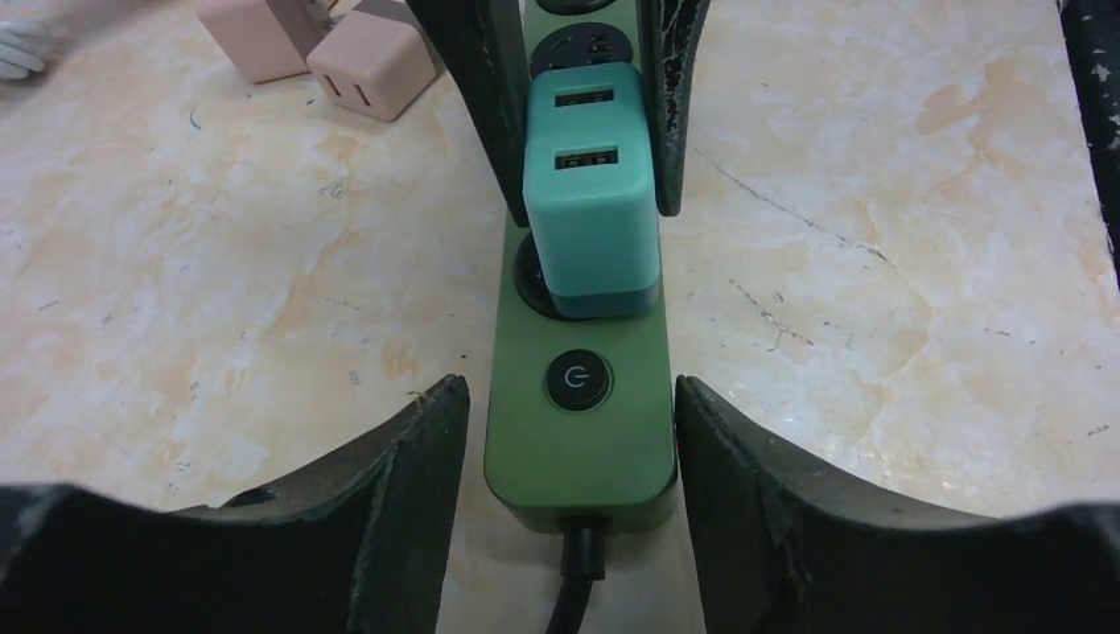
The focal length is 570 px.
Query: Where along the depth axis is the teal USB plug, counting from the camera? Answer in a sentence.
Result: The camera is 0.113 meters from the teal USB plug.
Query: What would you say the width of the teal USB plug is? Tell me briefly.
Result: 0.025 meters wide.
Query: Compute the real length of the teal USB plug. Tell me briefly.
Result: 0.056 meters.
